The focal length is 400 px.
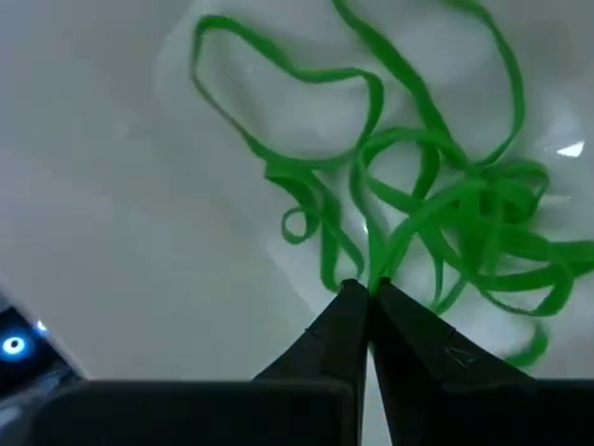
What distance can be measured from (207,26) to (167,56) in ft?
0.069

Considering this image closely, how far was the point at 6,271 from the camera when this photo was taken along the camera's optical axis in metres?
0.106

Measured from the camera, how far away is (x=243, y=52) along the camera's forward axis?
13.7cm

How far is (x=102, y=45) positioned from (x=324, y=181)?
8.6 cm

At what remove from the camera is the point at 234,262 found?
16.0 cm

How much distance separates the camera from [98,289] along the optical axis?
121mm

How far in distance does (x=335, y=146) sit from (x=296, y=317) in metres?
0.072

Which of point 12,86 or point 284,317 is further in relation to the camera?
point 284,317

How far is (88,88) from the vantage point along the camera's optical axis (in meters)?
0.137

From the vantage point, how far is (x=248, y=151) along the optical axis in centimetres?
15.2

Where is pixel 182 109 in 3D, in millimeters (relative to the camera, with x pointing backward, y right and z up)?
(-156, -43, 43)

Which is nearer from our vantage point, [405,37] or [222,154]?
[405,37]

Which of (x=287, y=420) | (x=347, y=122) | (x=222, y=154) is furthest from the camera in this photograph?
(x=222, y=154)

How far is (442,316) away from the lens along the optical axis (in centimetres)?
14.1

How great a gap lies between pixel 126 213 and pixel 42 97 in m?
0.041

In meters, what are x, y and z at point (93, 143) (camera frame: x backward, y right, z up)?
(-0.137, -0.066, 0.026)

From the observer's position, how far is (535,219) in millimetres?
118

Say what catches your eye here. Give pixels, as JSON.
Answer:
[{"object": "green band", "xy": [360, 265]}]
